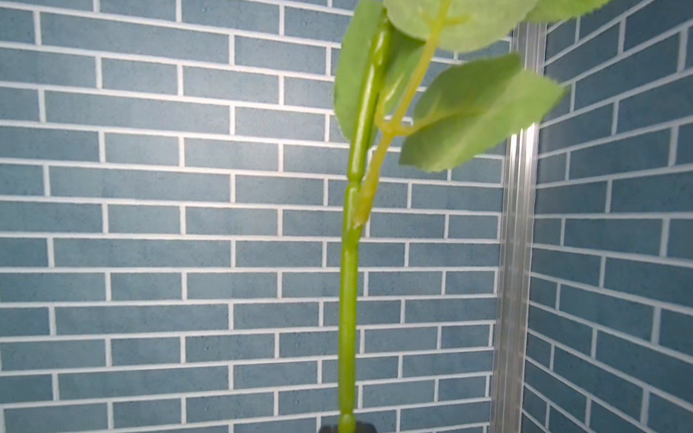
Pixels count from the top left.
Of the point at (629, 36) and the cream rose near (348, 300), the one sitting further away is the point at (629, 36).
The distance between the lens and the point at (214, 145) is 44.9 cm.
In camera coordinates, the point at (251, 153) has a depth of 46.0 cm.
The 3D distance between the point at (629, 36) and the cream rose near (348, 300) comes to 49.4 cm.
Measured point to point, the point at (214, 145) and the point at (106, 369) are 31.5 cm apart.
